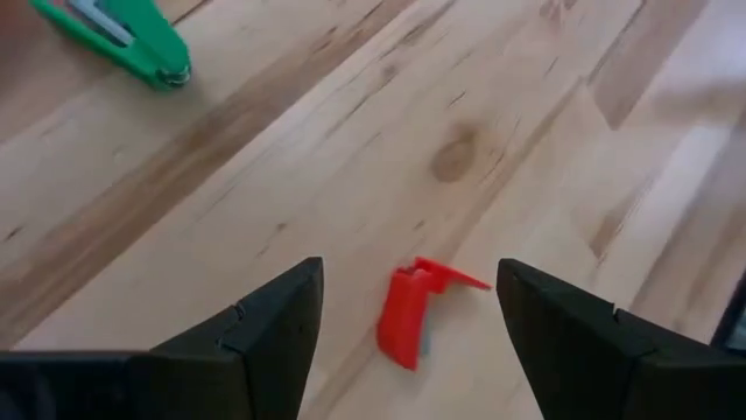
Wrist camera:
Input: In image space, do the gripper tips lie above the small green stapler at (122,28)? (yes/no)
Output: No.
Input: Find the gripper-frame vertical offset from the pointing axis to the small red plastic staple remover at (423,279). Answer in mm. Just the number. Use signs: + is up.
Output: -23
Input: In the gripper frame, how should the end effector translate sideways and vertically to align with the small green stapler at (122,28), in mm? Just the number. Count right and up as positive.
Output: -84, 69
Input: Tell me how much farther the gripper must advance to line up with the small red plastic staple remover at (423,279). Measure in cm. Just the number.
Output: 4.0
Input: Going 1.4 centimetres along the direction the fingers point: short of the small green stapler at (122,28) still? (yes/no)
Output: Yes.
